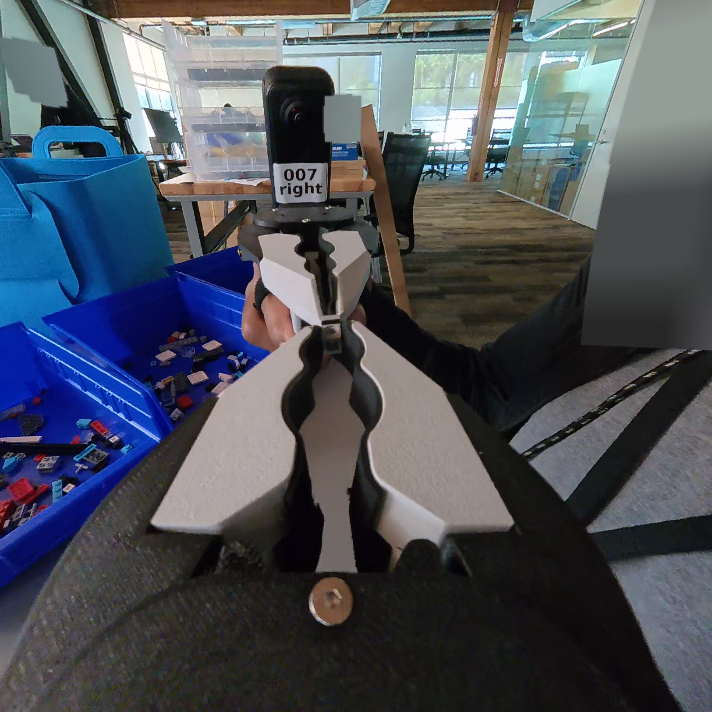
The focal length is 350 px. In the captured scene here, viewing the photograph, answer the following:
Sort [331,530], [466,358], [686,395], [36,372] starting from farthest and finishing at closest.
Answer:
1. [36,372]
2. [466,358]
3. [331,530]
4. [686,395]

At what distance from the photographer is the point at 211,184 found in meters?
1.45

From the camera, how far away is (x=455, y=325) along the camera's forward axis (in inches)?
95.27

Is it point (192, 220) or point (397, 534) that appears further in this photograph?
point (192, 220)

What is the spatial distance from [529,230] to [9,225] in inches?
197.99

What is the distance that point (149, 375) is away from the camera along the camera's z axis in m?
0.51

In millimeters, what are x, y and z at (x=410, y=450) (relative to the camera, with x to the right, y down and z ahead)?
(12, 21, 79)

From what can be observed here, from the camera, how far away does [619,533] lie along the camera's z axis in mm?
209

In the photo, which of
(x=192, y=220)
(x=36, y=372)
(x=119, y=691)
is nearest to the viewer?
(x=119, y=691)

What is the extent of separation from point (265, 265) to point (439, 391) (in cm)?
12.8

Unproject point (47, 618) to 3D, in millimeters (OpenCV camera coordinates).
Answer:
(-46, 39, 48)

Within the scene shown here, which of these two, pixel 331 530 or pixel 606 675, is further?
pixel 331 530

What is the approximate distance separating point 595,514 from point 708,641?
0.07 m

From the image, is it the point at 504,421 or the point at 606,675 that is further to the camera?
the point at 504,421

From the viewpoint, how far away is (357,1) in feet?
15.50

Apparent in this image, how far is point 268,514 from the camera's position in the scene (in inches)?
2.60

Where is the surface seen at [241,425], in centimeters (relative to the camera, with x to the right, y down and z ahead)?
(-2.8, 1.7, 8.3)

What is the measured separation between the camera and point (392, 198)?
220.9 cm

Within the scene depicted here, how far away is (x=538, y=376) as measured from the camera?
33.6 centimetres

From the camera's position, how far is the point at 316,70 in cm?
21.6

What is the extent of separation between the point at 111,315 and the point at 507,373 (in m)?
0.56

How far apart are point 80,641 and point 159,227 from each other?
0.84 metres

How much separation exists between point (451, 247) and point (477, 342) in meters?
1.99
